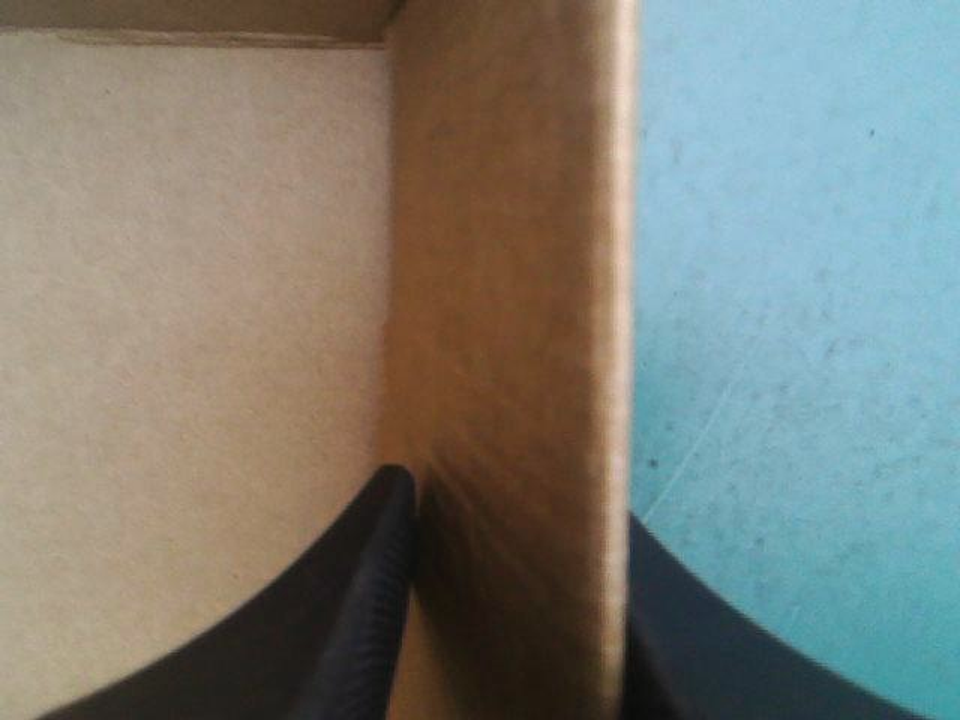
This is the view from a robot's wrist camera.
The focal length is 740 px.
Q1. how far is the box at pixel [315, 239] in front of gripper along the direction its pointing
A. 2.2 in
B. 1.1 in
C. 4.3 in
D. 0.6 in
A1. A. 2.2 in

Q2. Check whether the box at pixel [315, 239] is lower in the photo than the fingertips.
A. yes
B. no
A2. B. no

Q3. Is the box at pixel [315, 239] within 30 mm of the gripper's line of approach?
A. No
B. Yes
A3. A. No

